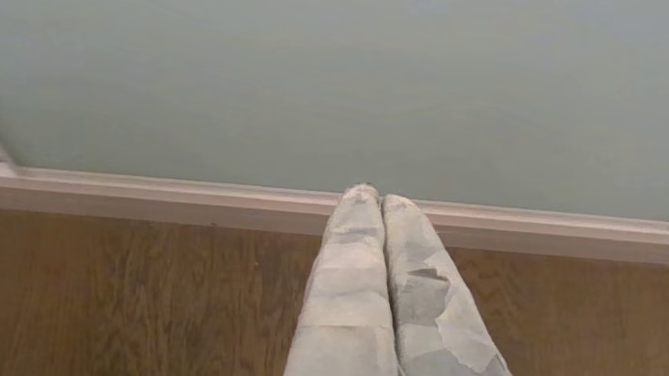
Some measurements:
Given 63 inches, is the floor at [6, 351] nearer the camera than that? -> Yes
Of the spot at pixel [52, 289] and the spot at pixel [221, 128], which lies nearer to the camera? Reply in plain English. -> Going with the spot at pixel [221, 128].
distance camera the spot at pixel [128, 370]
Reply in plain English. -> Roughly 26.3 inches from the viewpoint.
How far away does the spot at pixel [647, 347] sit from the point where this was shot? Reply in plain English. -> 27.9 inches.
